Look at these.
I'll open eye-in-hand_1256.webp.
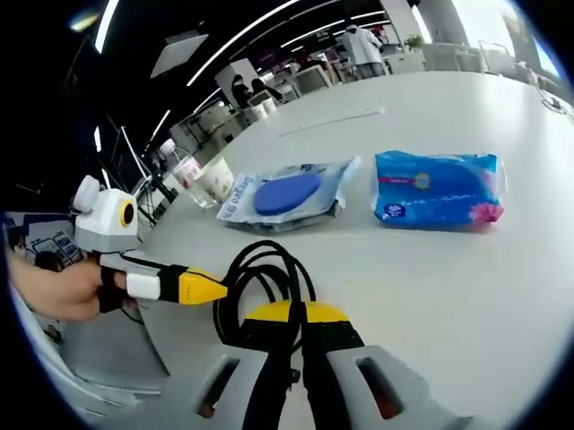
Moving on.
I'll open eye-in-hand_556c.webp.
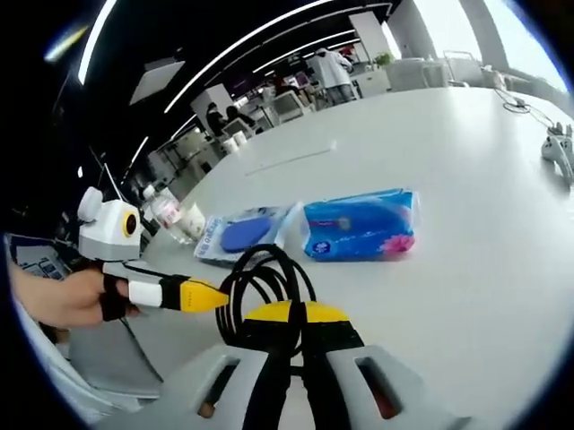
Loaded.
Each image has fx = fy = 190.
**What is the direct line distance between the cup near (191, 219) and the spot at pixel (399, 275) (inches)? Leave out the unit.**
14.7

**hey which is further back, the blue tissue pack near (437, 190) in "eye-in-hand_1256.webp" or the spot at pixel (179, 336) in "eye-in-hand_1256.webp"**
spot at pixel (179, 336) in "eye-in-hand_1256.webp"

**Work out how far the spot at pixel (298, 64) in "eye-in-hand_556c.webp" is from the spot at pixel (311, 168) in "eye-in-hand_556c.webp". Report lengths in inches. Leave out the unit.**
130.0

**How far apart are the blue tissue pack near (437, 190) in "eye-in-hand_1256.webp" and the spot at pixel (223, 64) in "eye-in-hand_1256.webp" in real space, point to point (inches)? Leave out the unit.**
239.6

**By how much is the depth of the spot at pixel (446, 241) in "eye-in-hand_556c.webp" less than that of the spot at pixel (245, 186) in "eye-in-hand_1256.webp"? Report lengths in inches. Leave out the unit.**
6.4

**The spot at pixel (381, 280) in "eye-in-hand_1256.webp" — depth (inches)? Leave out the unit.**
5.2

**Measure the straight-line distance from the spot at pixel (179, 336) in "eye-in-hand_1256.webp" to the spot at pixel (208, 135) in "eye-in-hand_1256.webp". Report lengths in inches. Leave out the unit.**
217.9

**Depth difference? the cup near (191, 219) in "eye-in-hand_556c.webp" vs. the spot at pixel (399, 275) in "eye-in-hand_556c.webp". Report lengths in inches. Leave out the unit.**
7.3

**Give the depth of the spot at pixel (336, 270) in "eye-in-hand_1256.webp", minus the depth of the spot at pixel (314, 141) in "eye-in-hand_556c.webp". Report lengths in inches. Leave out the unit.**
-15.1

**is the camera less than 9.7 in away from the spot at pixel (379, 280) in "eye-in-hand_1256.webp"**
yes

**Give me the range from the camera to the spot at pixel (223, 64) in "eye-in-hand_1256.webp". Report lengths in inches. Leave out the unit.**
147.7

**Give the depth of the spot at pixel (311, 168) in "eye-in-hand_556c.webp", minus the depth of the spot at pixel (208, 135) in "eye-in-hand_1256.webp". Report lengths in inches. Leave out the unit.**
-163.1

